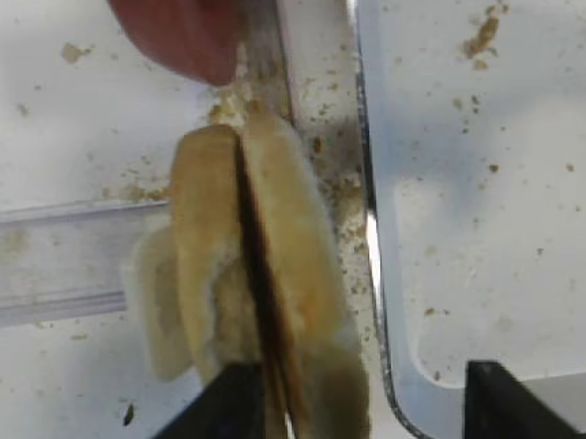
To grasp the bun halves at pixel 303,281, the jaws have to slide left.
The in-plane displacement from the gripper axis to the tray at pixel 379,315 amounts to 0.6 centimeters right and 2.4 centimeters down.
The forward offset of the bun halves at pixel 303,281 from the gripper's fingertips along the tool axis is 1.0 centimeters.
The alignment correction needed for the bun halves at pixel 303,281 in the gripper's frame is 1.1 centimeters left and 2.1 centimeters up.
